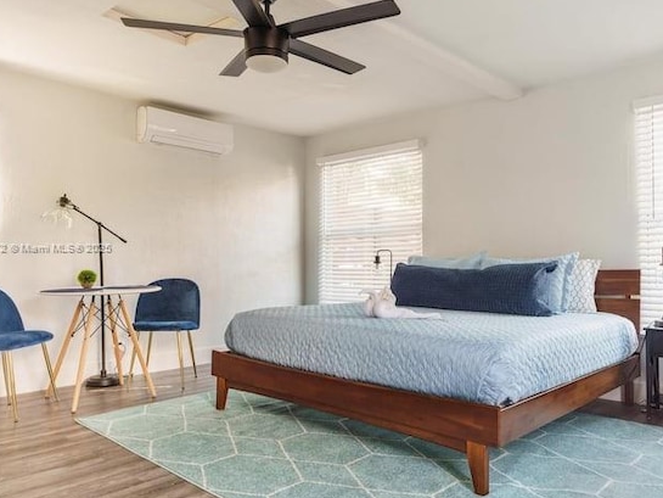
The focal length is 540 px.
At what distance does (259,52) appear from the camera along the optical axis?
2.43 metres

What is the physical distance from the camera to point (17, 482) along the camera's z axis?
2.42 metres

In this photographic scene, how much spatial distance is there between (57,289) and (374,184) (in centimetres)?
309

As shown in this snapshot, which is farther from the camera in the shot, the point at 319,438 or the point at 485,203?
the point at 485,203

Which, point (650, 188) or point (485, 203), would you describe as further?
point (485, 203)

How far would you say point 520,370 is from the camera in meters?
2.38

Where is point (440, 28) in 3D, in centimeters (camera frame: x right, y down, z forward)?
(67, -135, 331)

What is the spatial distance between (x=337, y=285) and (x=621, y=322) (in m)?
3.02

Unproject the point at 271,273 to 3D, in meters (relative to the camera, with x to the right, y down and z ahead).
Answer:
(-0.65, 0.27, 5.92)

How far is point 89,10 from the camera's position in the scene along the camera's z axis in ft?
9.97

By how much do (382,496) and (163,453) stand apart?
119cm

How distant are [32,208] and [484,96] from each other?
151 inches

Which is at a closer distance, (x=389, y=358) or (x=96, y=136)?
(x=389, y=358)

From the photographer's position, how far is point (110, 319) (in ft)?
14.2

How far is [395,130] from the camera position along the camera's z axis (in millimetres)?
5401

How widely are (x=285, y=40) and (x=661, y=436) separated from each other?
2.95 meters

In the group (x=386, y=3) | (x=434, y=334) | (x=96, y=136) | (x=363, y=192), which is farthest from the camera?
(x=363, y=192)

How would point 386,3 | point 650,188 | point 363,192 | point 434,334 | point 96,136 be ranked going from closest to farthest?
point 386,3
point 434,334
point 650,188
point 96,136
point 363,192

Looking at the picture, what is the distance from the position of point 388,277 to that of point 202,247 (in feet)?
6.15

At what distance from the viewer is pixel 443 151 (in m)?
5.01

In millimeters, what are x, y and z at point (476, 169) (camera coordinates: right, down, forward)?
(1290, -704, 4791)

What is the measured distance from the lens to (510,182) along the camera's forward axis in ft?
15.0

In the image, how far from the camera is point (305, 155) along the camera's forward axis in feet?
20.6
